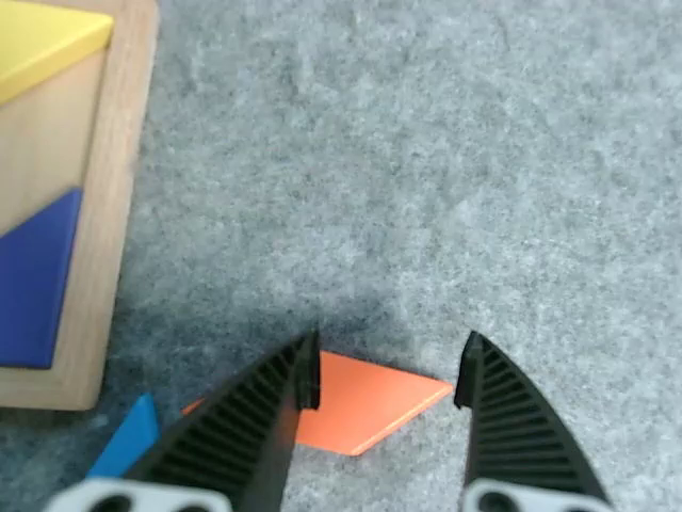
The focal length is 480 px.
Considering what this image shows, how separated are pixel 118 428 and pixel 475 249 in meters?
0.12

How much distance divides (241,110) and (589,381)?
0.465 feet

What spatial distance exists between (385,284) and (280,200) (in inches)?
1.65

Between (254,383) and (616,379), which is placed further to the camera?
(616,379)

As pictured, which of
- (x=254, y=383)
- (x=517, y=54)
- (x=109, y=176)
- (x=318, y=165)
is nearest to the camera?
(x=254, y=383)

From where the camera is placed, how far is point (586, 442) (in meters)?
0.15

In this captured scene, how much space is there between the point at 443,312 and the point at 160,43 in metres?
0.12

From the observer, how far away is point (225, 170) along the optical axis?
5.82 inches

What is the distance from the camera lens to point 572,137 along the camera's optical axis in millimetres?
173

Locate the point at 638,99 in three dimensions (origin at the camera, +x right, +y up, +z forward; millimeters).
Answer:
(108, 59, 182)

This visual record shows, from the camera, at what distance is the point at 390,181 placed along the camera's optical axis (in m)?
0.16

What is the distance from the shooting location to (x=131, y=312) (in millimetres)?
135

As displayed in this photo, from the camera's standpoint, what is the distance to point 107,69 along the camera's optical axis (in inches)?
5.48

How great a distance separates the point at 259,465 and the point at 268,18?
0.458 feet

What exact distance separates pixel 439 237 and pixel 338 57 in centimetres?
7.0

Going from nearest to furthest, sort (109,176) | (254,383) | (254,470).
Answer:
(254,470), (254,383), (109,176)

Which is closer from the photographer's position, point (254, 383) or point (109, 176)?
point (254, 383)

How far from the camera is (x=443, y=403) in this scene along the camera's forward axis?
0.15 meters

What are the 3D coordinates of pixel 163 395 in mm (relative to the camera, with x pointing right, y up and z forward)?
(-52, -38, 132)

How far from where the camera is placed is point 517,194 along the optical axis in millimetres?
164

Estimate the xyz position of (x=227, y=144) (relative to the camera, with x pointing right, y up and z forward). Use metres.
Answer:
(-0.039, 0.035, 0.150)

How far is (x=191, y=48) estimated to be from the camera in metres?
0.15

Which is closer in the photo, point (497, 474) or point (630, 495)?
point (497, 474)
